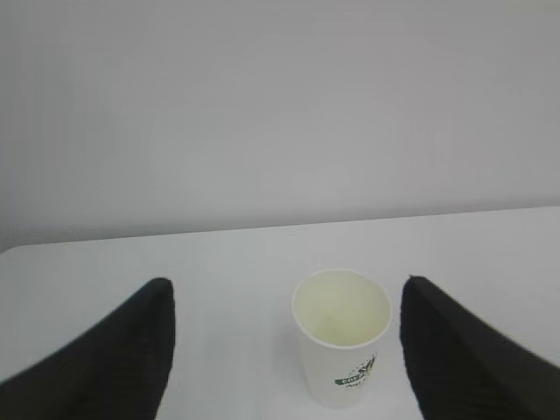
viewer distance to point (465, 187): 0.654 m
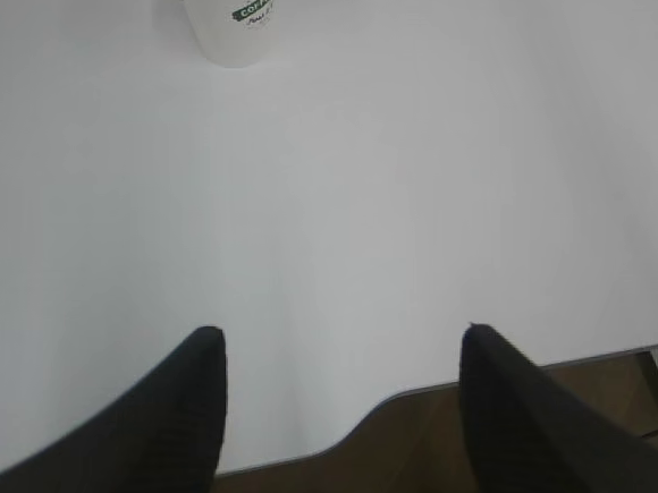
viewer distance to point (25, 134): 0.397 m
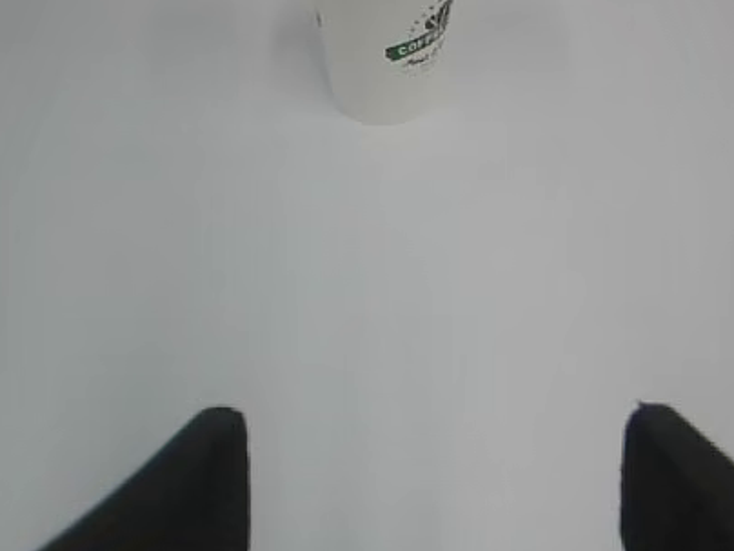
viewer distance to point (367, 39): 0.428 m
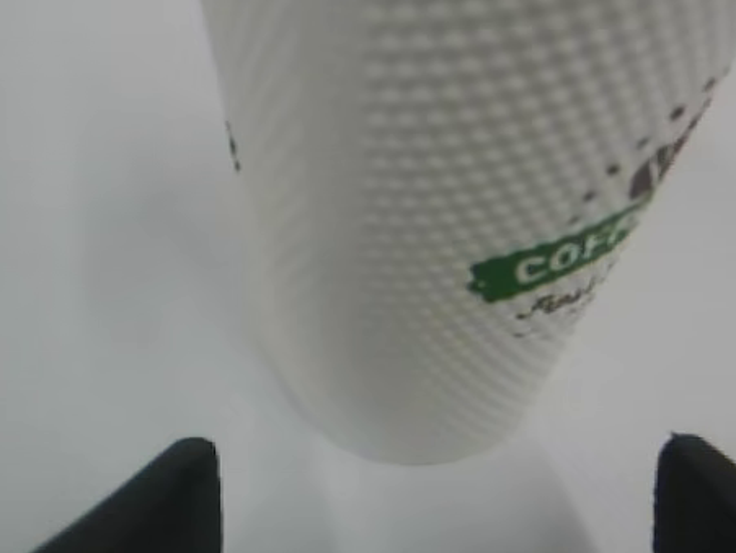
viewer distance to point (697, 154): 0.235 m
